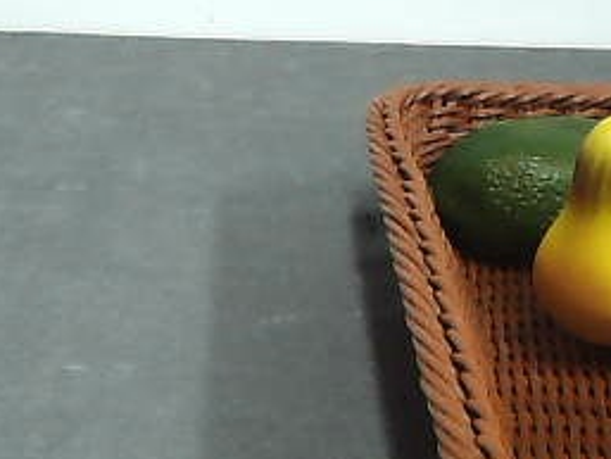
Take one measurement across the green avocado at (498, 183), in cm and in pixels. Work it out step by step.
Actual span: about 5.7 cm
Edges: (470, 256), (525, 116)
Span in the image = sqrt((525 - 470)^2 + (256 - 116)^2) = 150 px
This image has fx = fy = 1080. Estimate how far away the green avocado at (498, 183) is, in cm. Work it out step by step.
Distance from the camera = focal length * actual span / span in the image = 1080 * 5.7 / 150 = 41.0 cm
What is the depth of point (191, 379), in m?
0.373
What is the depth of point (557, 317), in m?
0.345
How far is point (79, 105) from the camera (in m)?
0.604
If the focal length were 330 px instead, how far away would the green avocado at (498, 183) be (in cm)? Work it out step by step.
Distance from the camera = focal length * actual span / span in the image = 330 * 5.7 / 150 = 12.5 cm
